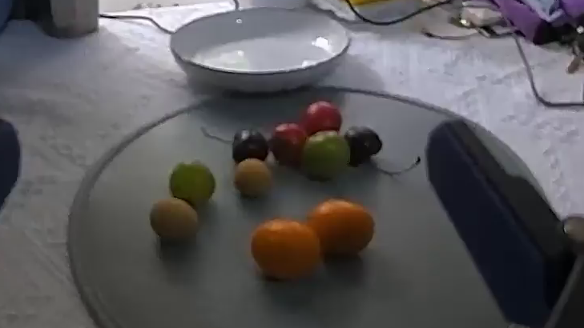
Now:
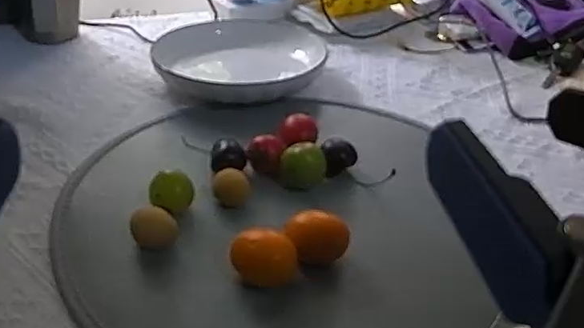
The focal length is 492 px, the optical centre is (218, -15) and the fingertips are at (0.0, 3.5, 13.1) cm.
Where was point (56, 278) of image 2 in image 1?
[73, 273]
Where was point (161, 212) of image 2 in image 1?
[182, 204]
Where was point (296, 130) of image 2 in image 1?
[318, 118]
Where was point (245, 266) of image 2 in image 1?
[266, 258]
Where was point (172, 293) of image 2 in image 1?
[193, 286]
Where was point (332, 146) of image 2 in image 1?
[355, 134]
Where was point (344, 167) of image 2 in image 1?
[368, 155]
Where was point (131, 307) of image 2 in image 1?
[150, 302]
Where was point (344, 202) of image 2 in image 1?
[368, 190]
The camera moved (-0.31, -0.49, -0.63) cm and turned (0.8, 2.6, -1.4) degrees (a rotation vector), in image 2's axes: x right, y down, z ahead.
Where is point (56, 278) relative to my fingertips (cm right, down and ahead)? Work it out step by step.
Match in image 1: (73, 273)
Lens distortion: too large to triangulate
Depth ≈ 22.9 cm
Right of the camera ≈ -9.1 cm
Down from the camera ≈ 16.5 cm
Offset = (right, down, depth) - fingertips = (-9.1, 16.5, 22.9) - (0.0, 3.5, 13.1) = (-9.1, 13.0, 9.8) cm
If I closed now, would that point be between the fingertips? no
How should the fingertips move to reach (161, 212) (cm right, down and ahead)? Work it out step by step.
Match in image 1: (182, 204)
Lens distortion: too large to triangulate
Depth ≈ 26.3 cm
Right of the camera ≈ -3.3 cm
Down from the camera ≈ 13.2 cm
Offset = (right, down, depth) - fingertips = (-3.3, 13.2, 26.3) - (0.0, 3.5, 13.1) = (-3.3, 9.7, 13.2) cm
If I closed now, would that point be between the fingertips? no
